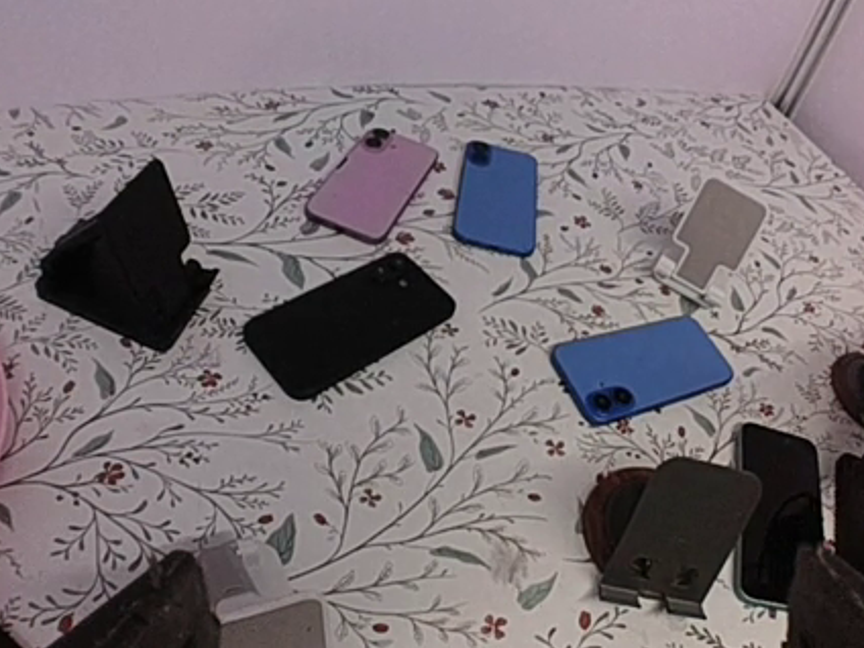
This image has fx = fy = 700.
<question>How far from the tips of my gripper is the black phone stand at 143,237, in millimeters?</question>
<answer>368 mm.</answer>
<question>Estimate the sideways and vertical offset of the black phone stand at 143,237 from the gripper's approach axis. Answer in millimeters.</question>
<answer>Left by 217 mm / down by 74 mm.</answer>
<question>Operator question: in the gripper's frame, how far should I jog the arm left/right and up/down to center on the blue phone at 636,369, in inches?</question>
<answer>Right by 4 in / down by 8 in.</answer>
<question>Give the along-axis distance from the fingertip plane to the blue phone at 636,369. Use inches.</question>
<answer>14 in.</answer>
